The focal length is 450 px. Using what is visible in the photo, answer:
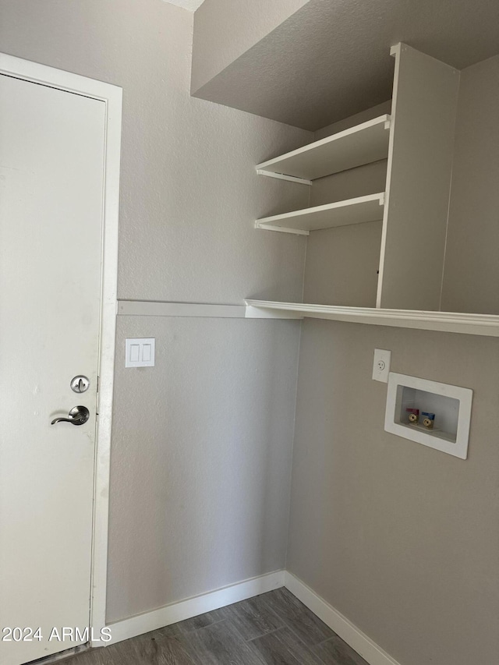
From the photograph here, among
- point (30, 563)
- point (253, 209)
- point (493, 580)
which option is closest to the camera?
point (493, 580)

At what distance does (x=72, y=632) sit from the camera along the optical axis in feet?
5.84

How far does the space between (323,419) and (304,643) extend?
3.08 ft

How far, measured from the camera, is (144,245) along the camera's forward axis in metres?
1.80

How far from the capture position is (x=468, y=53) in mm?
1415

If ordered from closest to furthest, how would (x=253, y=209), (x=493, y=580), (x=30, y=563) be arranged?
(x=493, y=580) < (x=30, y=563) < (x=253, y=209)

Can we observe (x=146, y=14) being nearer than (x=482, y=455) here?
No

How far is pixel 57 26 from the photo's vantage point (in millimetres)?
1554

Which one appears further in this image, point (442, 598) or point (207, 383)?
point (207, 383)

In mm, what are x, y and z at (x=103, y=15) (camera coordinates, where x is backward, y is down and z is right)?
(-1628, -1140, -527)

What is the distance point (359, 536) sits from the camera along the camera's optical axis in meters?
1.89

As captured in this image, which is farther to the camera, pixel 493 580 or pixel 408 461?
pixel 408 461

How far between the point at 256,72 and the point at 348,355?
1.17m

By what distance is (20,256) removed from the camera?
1.57m

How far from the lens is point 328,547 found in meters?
2.06

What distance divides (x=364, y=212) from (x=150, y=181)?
2.77 feet

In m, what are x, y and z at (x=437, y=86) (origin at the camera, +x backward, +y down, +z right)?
(-1.46, -0.80, 0.61)

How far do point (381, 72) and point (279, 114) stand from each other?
0.54 metres

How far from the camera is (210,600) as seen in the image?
209cm

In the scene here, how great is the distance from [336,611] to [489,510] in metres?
0.96

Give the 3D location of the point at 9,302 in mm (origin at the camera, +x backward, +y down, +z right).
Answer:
(-1566, -105, -831)

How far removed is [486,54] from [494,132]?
0.25 m

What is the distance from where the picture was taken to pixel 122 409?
181cm
